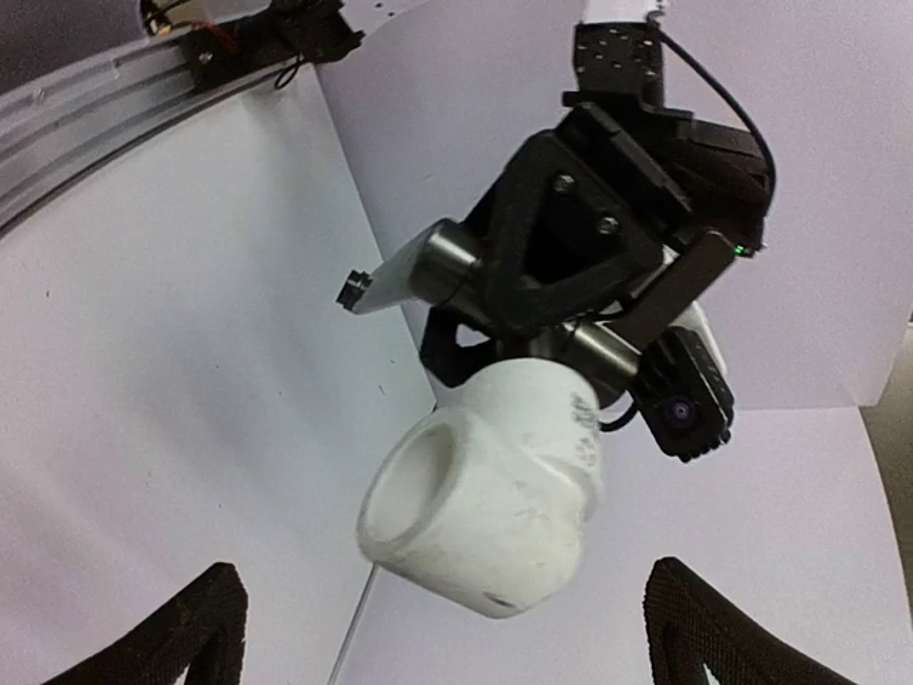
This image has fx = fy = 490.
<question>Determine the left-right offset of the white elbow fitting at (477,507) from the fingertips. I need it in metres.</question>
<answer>0.003 m right</answer>
